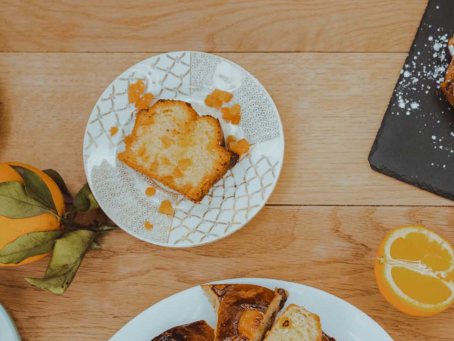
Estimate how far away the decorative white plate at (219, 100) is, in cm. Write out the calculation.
Edge pixels: (82, 149), (284, 149)
Physical span: about 16.0 cm
Span in the image = 284 - 82 = 202 px
Focal length: about 1100 px
Distance = focal length * physical span / span in the image = 1100 * 16.0 / 202 = 87.1 cm
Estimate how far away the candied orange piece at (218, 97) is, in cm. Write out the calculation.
Edge pixels: (205, 98), (232, 98)
Physical span: about 2.1 cm
Span in the image = 232 - 205 = 27 px
Distance = focal length * physical span / span in the image = 1100 * 2.1 / 27 = 85.6 cm
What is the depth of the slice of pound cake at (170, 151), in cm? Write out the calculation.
Edge pixels: (136, 114), (233, 165)
Physical span: about 8.6 cm
Span in the image = sqrt((233 - 136)^2 + (165 - 114)^2) = 110 px
Distance = focal length * physical span / span in the image = 1100 * 8.6 / 110 = 86.0 cm
